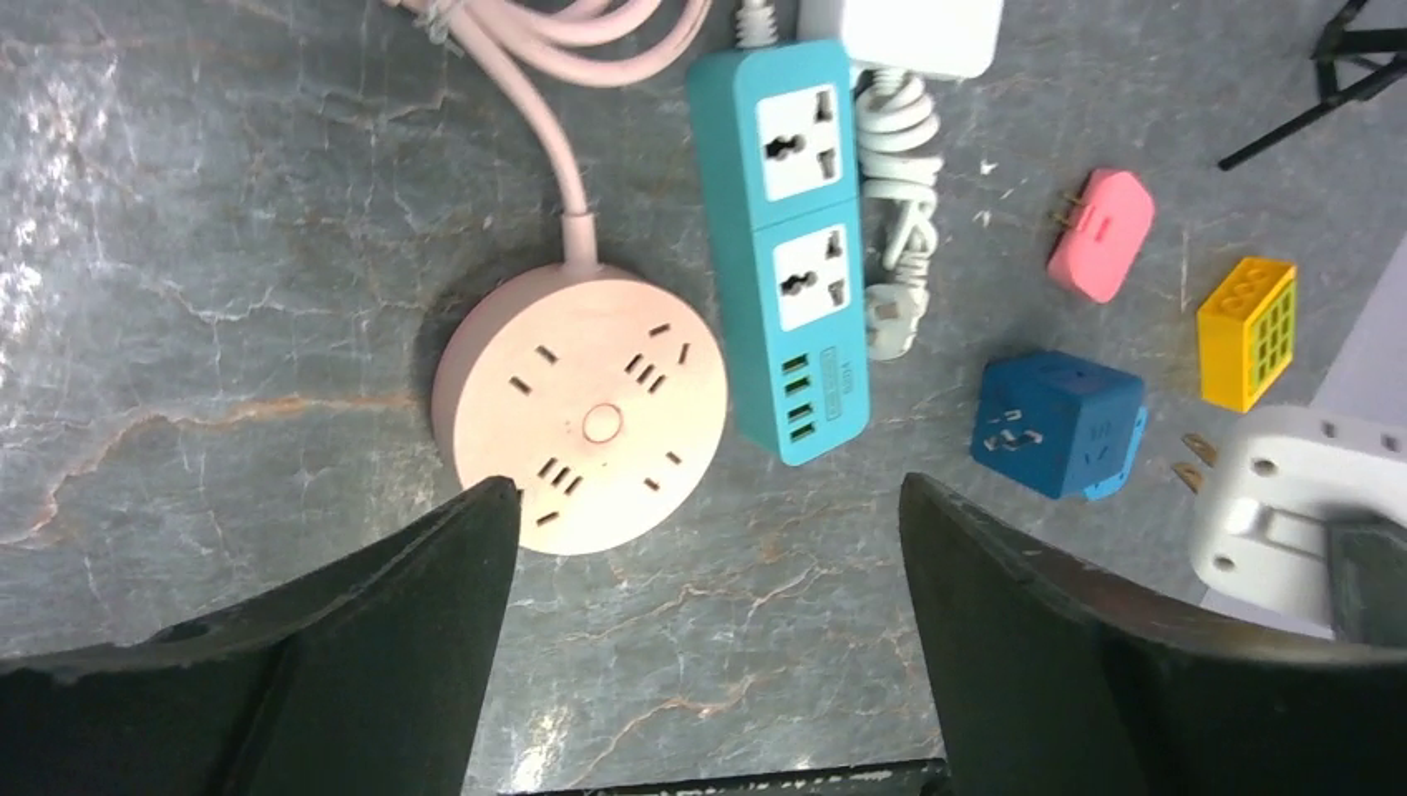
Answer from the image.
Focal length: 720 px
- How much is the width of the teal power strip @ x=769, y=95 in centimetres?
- 5.7 cm
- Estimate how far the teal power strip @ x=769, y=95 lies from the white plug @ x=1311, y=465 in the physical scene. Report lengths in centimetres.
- 19.1 cm
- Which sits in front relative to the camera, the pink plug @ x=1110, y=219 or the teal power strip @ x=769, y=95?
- the teal power strip
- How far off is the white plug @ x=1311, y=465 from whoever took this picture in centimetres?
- 19.4 cm
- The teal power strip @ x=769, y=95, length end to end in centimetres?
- 15.6 cm
